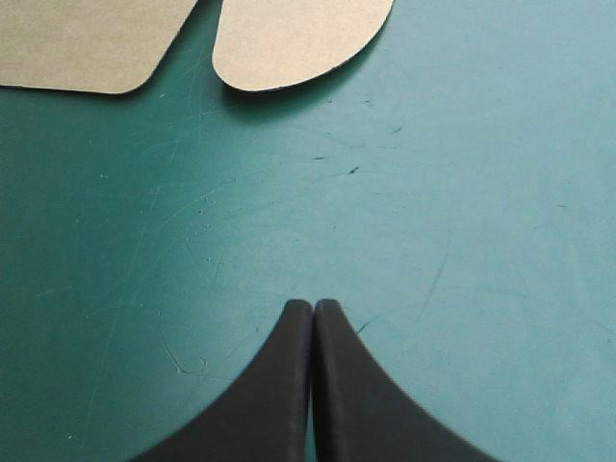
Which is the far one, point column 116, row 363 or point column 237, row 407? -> point column 116, row 363
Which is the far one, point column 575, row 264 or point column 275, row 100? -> point column 275, row 100
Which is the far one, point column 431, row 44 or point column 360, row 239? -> point column 431, row 44
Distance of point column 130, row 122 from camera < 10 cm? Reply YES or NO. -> NO.
